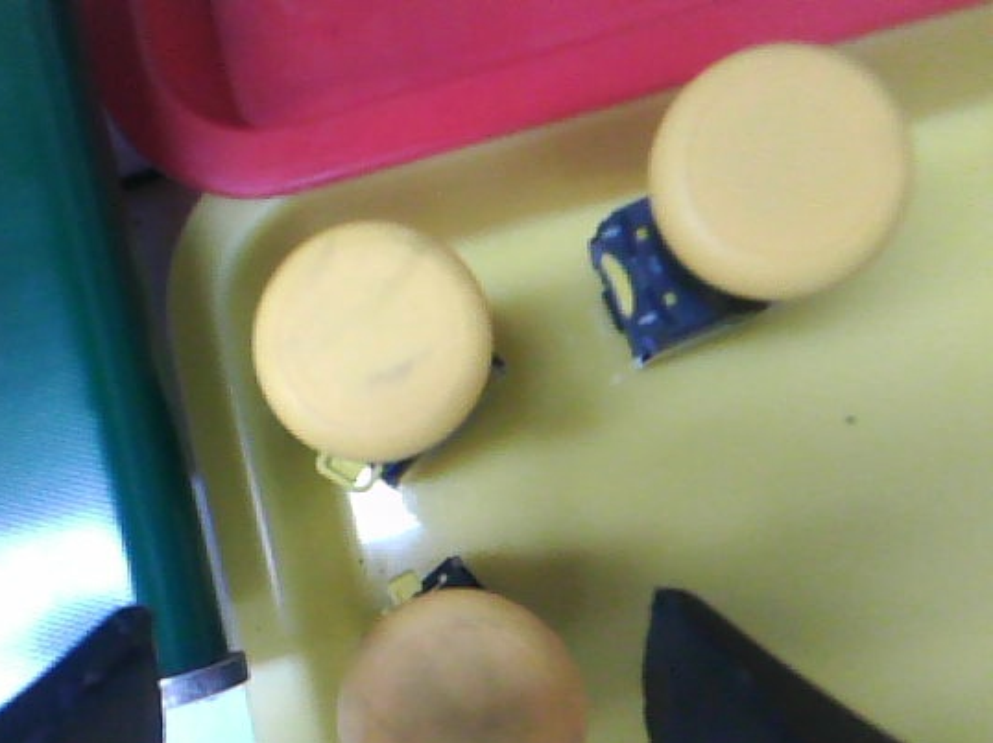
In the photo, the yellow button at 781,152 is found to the right of the gripper.
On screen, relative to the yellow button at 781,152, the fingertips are lower.
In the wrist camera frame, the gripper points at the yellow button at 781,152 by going up.
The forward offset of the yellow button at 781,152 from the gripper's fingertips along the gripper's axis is 2 inches.
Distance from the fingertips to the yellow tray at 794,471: 5 inches.
